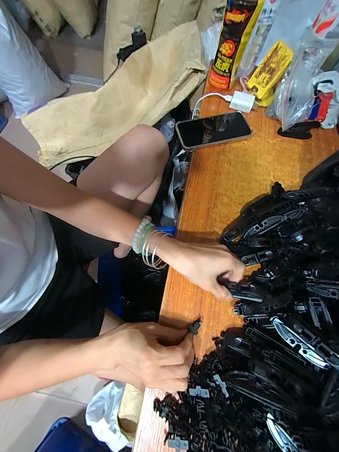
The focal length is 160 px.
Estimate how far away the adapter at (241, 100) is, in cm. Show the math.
Opposite edges: (231, 99), (253, 105)
True size ≈ 5.7 cm
Apparent size = √((253 - 231)² + (105 - 99)²) = 23 px
Distance = focal length · true size / apparent size = 160 · 5.7 / 23 = 39.7 cm
